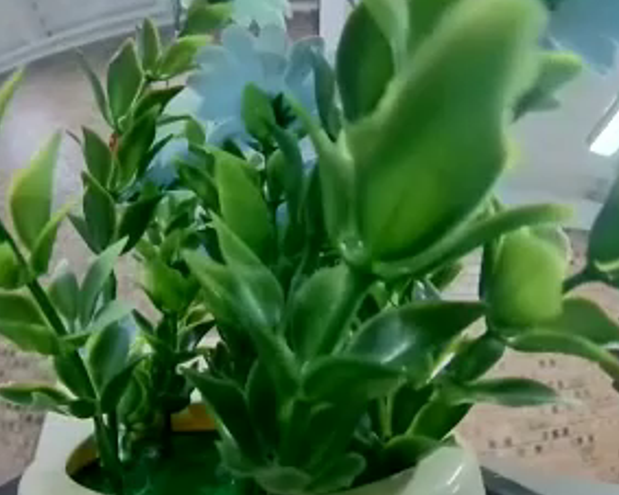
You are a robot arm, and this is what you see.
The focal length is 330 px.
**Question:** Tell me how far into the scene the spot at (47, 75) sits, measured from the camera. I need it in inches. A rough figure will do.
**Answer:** 115 in

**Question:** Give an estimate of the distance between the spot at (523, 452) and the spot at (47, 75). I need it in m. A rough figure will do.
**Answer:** 5.19 m

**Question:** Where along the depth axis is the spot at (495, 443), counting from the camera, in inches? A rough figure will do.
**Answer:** 50 in

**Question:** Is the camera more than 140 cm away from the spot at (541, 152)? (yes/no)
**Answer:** Yes

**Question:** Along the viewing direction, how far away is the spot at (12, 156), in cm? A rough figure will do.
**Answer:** 223 cm

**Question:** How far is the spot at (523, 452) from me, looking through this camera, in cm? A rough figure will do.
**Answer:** 129 cm

